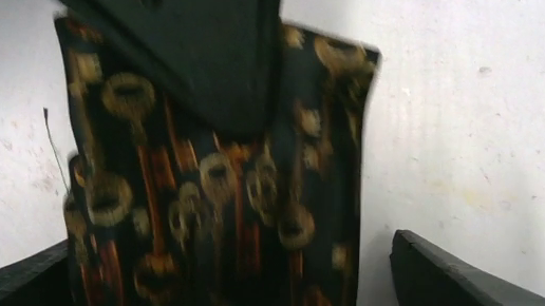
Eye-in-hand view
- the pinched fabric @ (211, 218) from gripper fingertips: 0.055m
